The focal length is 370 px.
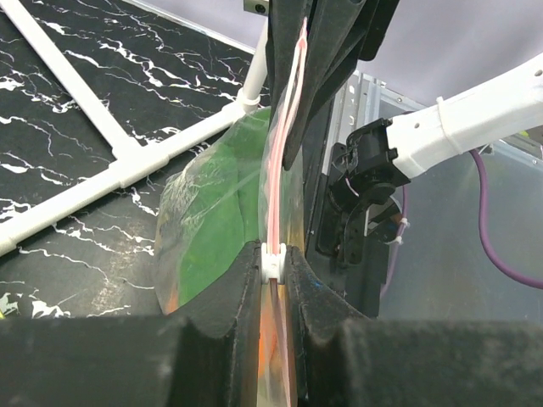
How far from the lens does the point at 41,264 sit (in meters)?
0.40

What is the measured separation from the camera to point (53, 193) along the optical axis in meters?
0.44

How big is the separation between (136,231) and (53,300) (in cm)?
11.4

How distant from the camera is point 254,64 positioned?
49.3 centimetres

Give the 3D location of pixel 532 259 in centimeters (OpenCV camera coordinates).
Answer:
(47.4, 10.1, 64.9)

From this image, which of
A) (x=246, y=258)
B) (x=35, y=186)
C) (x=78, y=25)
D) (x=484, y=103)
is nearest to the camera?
(x=246, y=258)

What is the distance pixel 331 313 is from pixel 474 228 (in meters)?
0.66

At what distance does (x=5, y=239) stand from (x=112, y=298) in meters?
0.12

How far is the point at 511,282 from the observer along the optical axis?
607 millimetres

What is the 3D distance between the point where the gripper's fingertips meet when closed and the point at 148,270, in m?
0.33

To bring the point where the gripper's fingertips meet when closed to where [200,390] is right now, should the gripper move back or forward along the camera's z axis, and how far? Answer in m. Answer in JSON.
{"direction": "back", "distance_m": 0.109}

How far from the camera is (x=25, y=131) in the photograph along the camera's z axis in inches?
18.20

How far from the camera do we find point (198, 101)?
22.41 inches

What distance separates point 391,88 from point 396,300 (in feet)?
1.42

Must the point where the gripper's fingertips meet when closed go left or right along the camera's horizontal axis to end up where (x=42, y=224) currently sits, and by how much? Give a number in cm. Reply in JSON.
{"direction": "left", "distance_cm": 25.1}

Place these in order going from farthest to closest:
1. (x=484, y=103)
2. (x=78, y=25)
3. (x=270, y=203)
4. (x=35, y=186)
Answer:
(x=78, y=25), (x=35, y=186), (x=484, y=103), (x=270, y=203)

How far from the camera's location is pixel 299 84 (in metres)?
0.15

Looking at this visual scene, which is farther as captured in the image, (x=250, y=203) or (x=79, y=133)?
(x=79, y=133)

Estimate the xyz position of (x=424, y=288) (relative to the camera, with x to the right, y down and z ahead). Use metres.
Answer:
(0.231, 0.129, 0.547)

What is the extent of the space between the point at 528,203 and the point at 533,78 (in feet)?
1.53

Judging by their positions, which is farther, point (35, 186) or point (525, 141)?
point (525, 141)

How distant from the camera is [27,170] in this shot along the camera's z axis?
1.451 ft

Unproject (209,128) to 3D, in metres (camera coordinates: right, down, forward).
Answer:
(-0.087, -0.107, 0.525)

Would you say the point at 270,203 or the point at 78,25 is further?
the point at 78,25

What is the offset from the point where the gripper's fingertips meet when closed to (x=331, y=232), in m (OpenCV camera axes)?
(0.086, 0.023, 0.382)

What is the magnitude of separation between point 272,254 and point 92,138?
0.44 meters

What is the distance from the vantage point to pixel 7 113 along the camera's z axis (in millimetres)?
465
